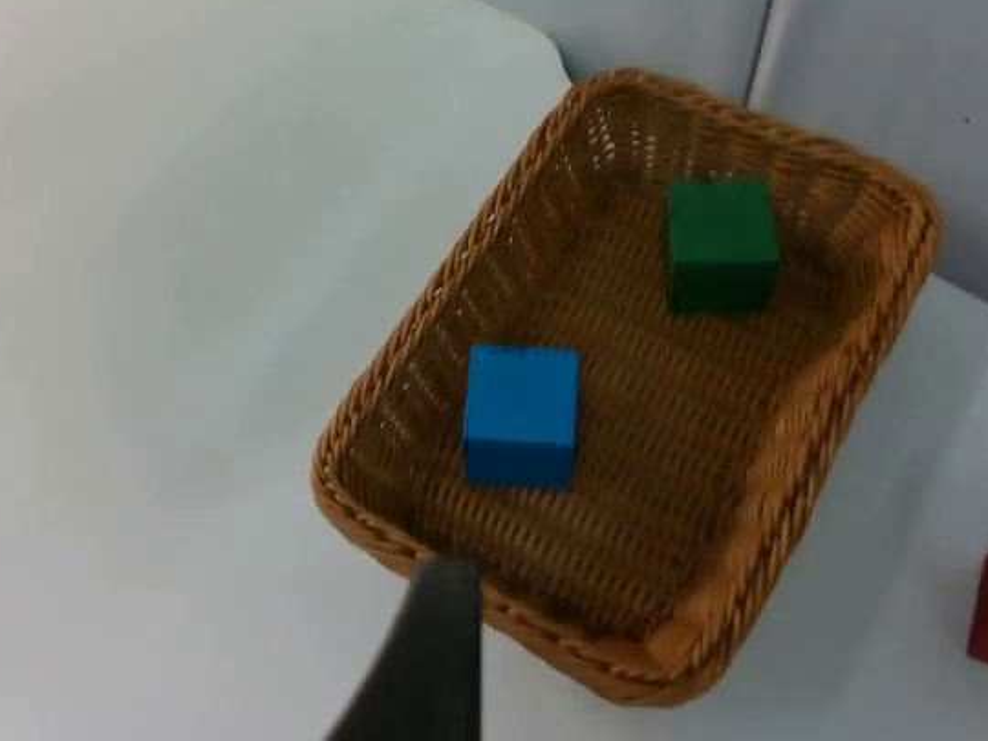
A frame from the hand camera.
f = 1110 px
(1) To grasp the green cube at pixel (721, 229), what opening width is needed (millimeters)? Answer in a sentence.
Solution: A gripper closing on the green cube at pixel (721, 229) needs an opening of about 51 millimetres.
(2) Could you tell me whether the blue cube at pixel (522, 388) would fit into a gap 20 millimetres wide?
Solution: No
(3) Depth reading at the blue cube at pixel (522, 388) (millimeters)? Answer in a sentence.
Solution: Along the camera's viewing axis, the blue cube at pixel (522, 388) is 503 millimetres out.
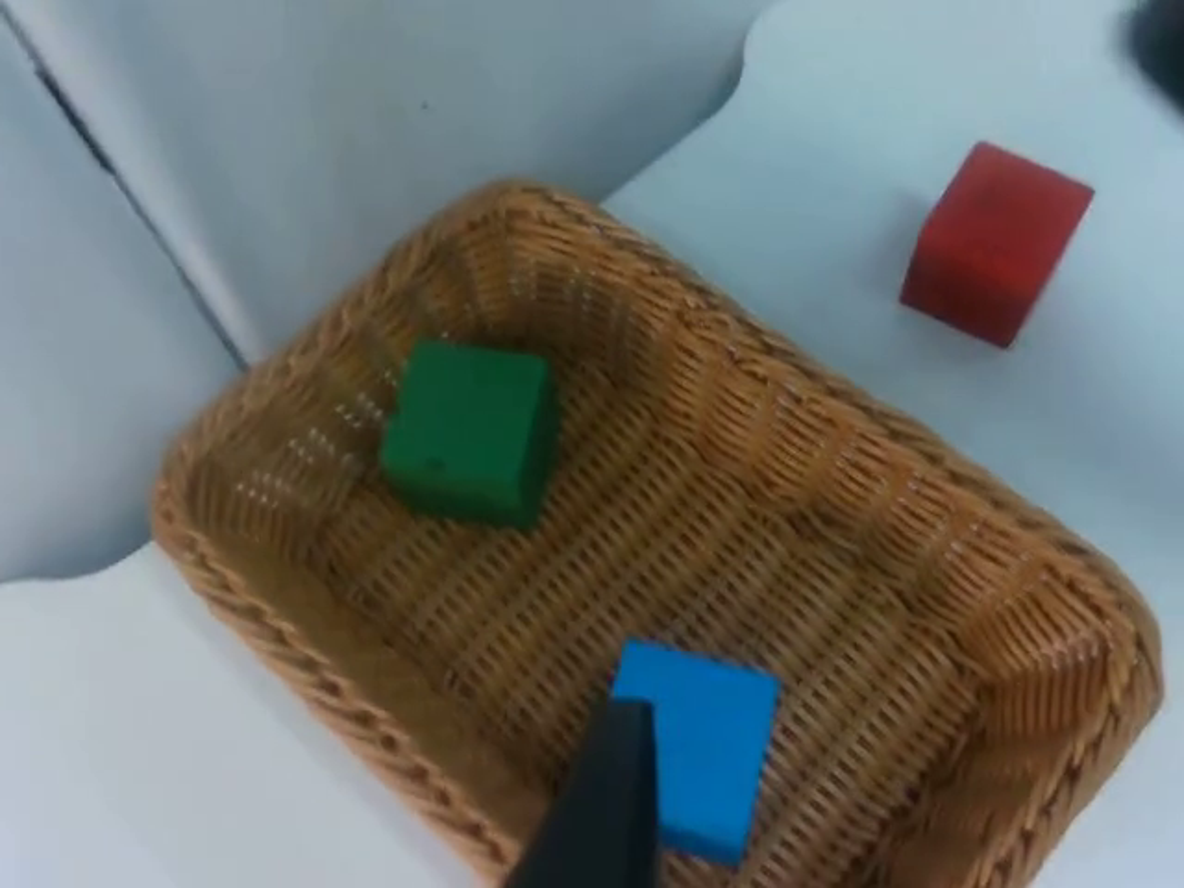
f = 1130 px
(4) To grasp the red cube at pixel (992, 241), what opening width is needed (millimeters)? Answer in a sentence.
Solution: A gripper closing on the red cube at pixel (992, 241) needs an opening of about 48 millimetres.
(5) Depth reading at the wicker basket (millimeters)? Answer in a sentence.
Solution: Along the camera's viewing axis, the wicker basket is 425 millimetres out.
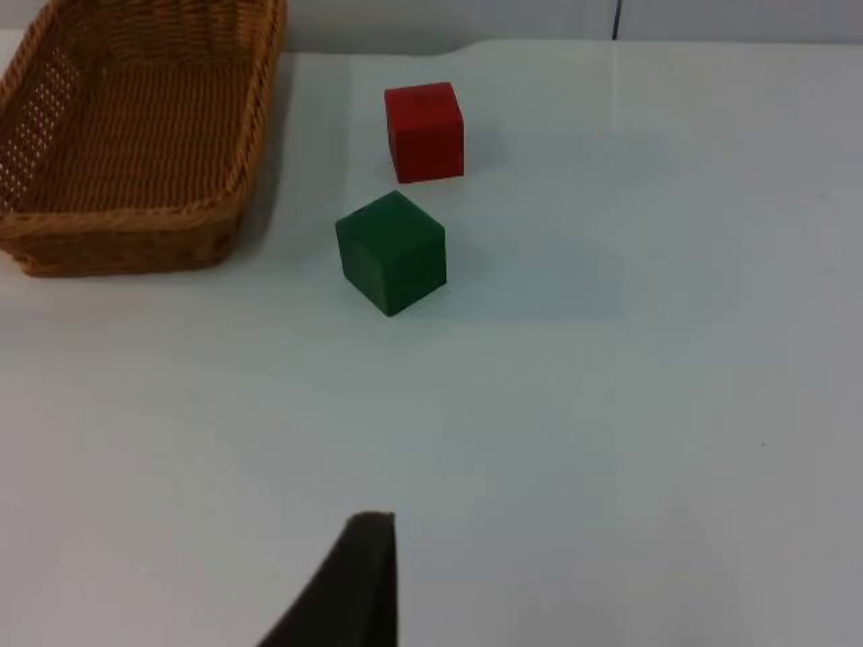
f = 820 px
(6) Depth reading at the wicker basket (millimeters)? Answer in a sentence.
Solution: Along the camera's viewing axis, the wicker basket is 666 millimetres out.
